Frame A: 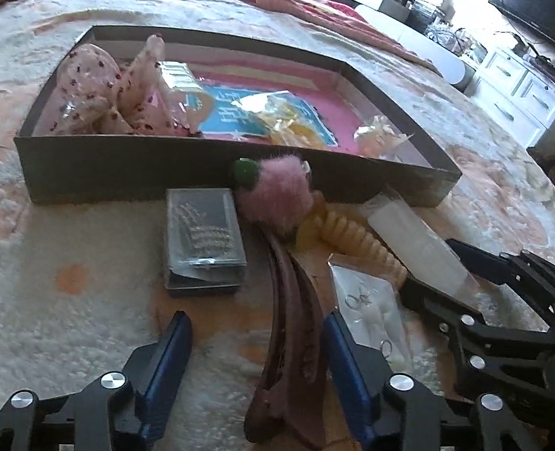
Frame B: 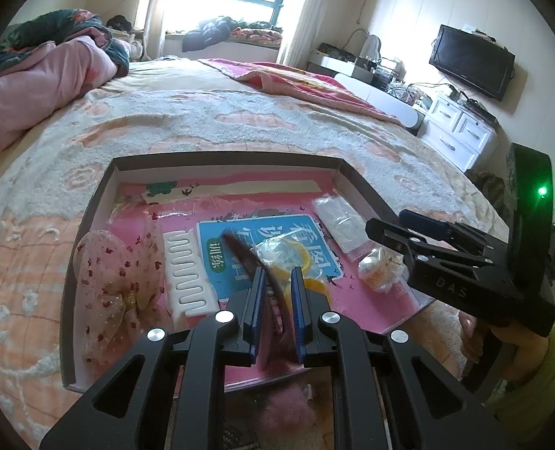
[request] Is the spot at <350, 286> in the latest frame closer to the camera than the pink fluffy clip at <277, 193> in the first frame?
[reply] No
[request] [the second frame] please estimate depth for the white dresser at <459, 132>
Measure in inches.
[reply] 42.1 in
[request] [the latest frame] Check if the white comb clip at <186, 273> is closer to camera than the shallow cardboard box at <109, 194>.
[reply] Yes
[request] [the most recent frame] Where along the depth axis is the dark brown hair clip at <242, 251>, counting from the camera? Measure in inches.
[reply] 7.0 in
